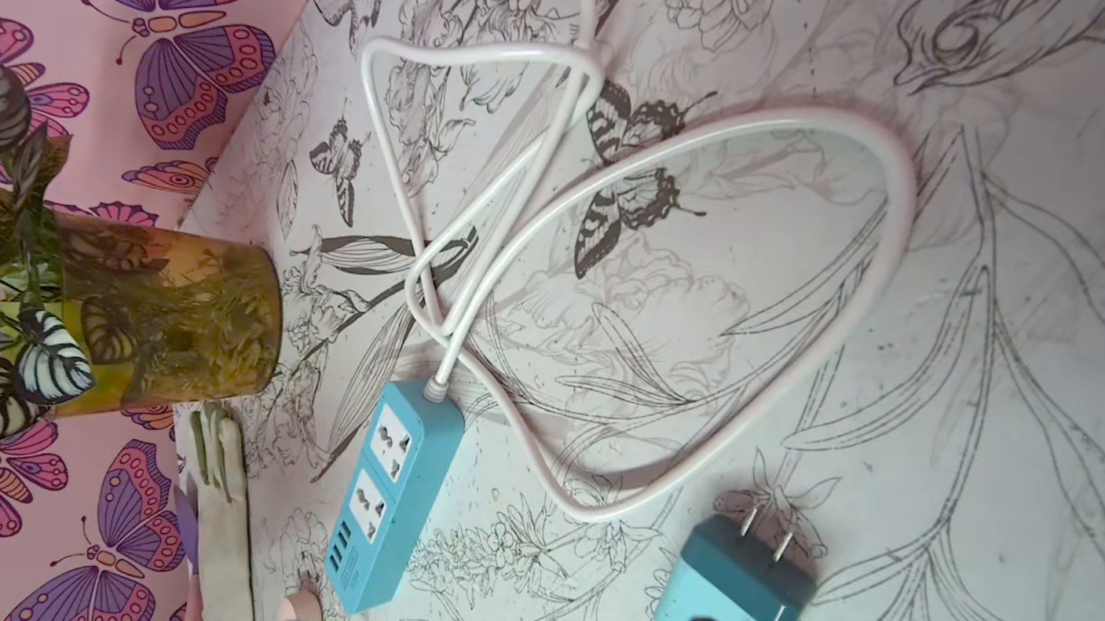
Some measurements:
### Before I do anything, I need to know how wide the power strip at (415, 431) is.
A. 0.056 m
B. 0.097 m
A

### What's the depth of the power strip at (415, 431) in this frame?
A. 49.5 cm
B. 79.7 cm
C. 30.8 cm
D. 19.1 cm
C

